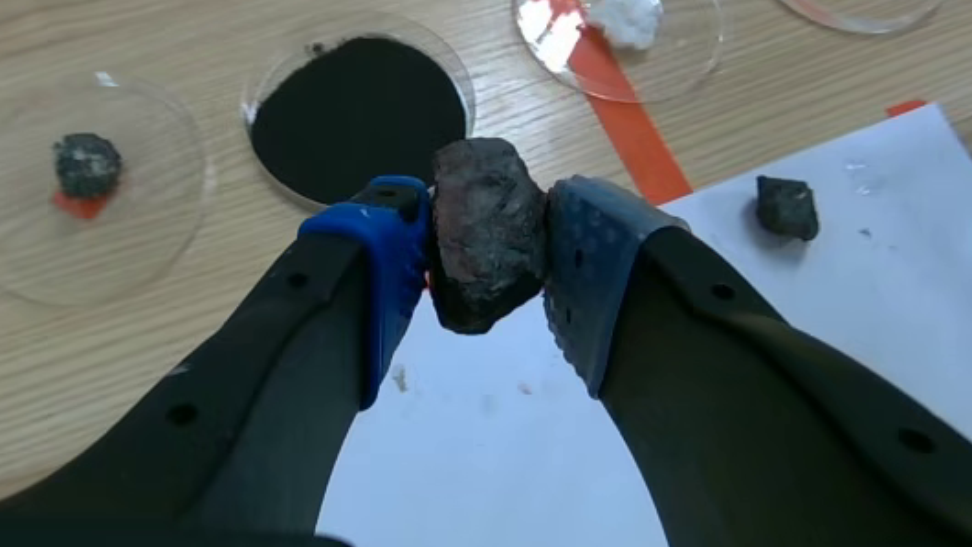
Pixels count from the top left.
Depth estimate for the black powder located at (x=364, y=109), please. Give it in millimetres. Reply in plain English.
Depth: 286 mm.
